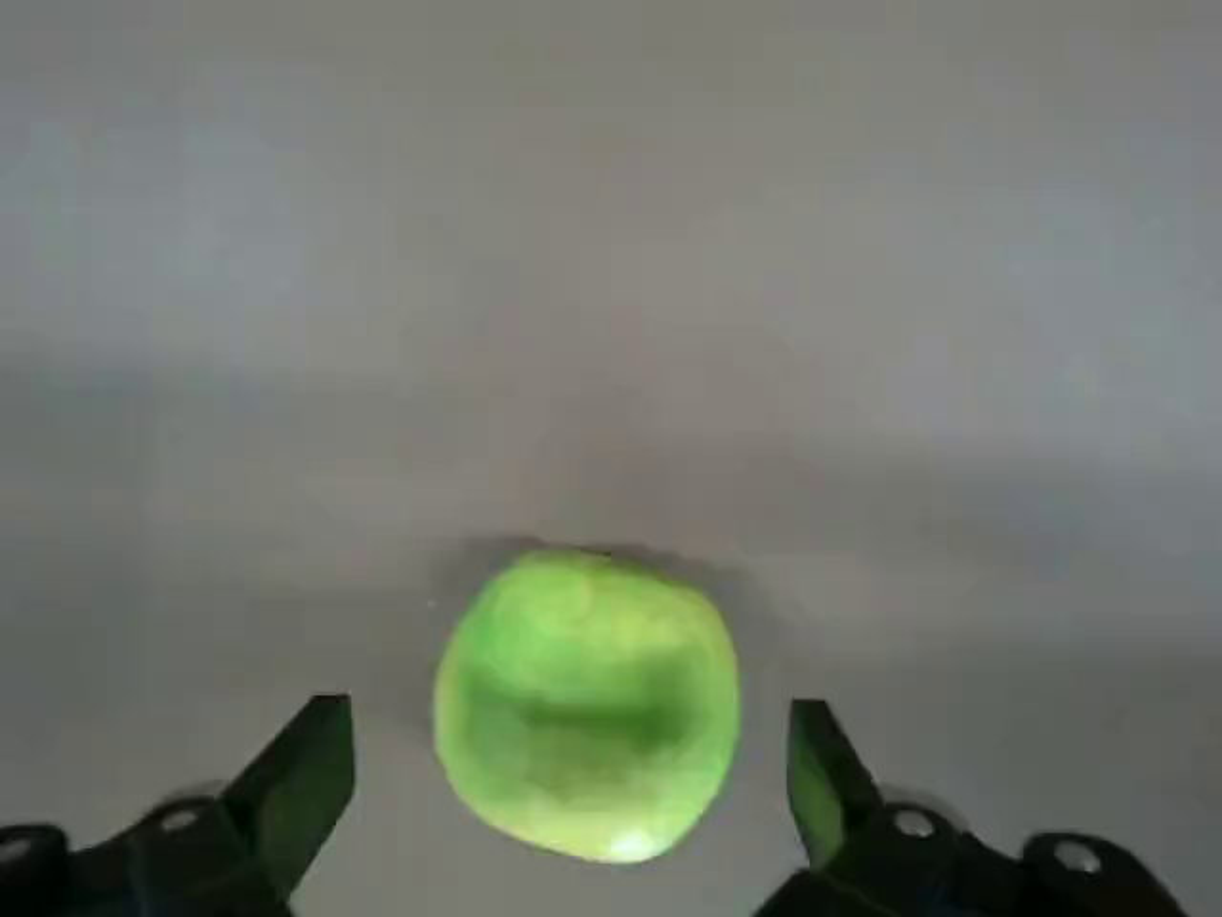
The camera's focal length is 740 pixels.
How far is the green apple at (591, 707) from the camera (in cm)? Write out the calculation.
Real span ≈ 7.9 cm
Endpoints: (444, 658), (732, 754)
Span in the image = √((732 - 444)² + (754 - 658)²) = 304 px
Distance = focal length × real span / span in the image = 740 × 7.9 / 304 = 19.2 cm
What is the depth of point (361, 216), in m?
0.22
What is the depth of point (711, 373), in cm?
22.5
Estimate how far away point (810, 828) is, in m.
0.12
